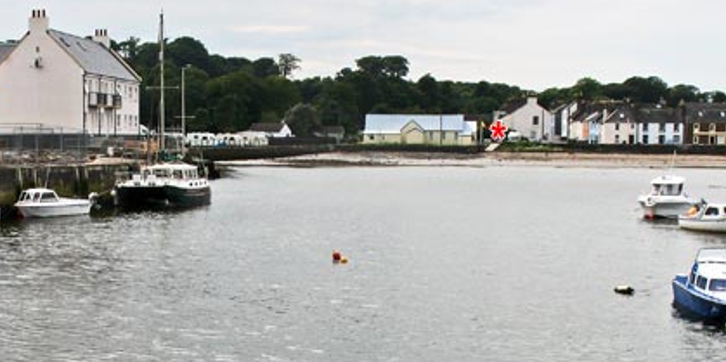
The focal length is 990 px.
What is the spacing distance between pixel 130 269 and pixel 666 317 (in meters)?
19.6

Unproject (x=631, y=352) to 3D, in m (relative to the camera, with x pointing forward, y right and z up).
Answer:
(26.40, 7.02, -4.50)

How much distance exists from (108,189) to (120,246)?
24.8m

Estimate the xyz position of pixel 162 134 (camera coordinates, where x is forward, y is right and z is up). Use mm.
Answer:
(71091, -14604, 3401)

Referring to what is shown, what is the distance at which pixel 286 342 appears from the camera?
86.6 ft

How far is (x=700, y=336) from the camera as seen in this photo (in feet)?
93.0

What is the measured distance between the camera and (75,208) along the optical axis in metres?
57.3

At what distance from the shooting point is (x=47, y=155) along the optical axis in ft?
226

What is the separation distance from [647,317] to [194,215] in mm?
34999

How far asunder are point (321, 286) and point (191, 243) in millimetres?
13156

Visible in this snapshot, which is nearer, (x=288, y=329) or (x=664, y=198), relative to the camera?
(x=288, y=329)

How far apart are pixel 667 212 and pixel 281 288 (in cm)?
3649

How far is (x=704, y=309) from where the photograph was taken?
99.1ft

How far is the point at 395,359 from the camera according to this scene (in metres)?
25.1

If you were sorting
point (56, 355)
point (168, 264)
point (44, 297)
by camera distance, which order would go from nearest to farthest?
point (56, 355) < point (44, 297) < point (168, 264)

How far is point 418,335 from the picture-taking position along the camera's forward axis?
27820mm

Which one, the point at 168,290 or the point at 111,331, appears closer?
the point at 111,331

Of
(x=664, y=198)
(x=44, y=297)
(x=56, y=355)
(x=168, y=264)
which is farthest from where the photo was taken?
(x=664, y=198)

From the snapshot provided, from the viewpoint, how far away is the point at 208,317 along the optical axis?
95.6ft

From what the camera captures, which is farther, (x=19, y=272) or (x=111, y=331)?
(x=19, y=272)

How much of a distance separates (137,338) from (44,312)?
4561 mm

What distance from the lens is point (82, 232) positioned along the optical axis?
4937 centimetres

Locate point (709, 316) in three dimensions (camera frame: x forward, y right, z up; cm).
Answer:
(3014, 1028, -402)
